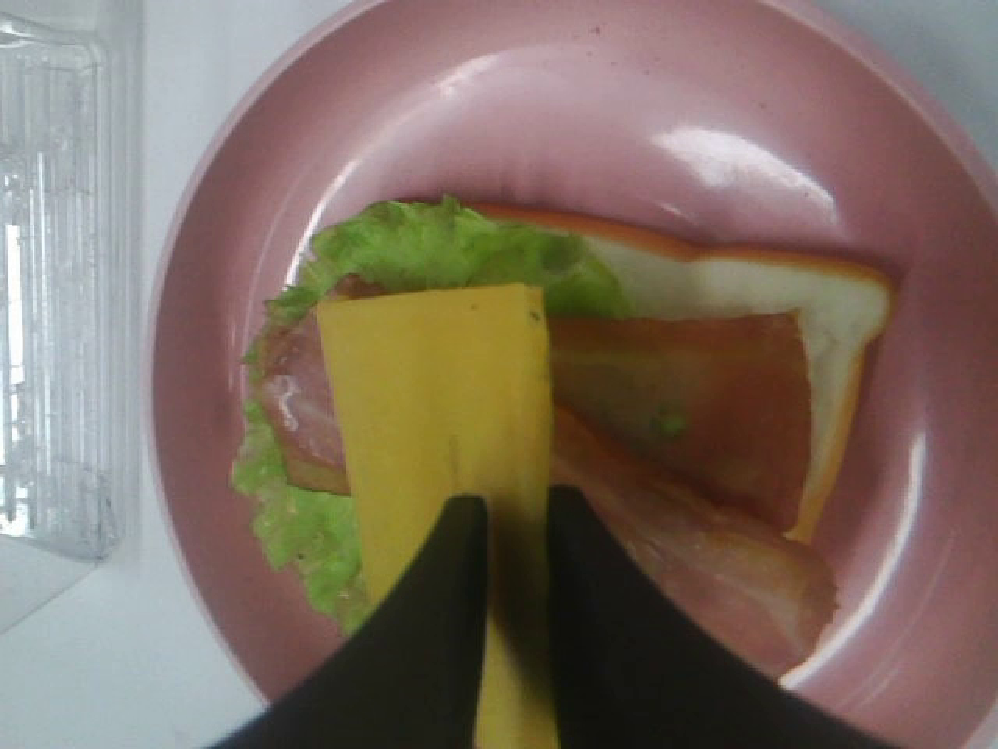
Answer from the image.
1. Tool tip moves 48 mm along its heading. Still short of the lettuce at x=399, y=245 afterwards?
yes
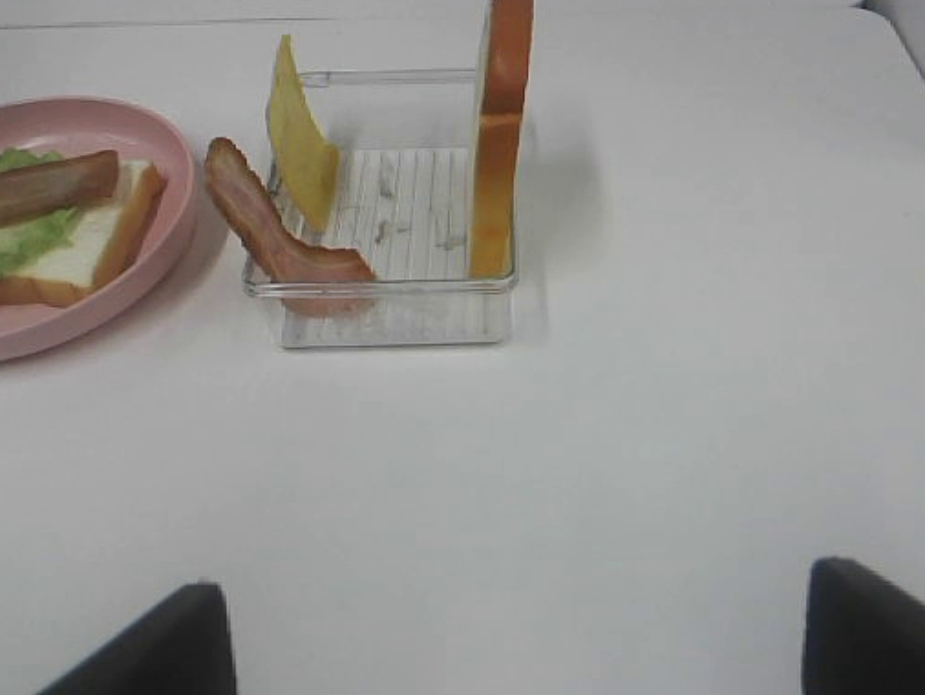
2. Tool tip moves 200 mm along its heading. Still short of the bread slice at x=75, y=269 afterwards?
yes
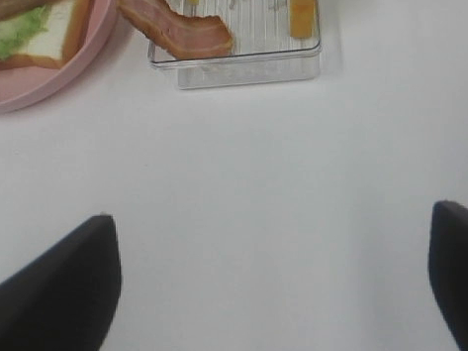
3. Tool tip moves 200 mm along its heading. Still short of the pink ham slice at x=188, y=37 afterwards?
yes
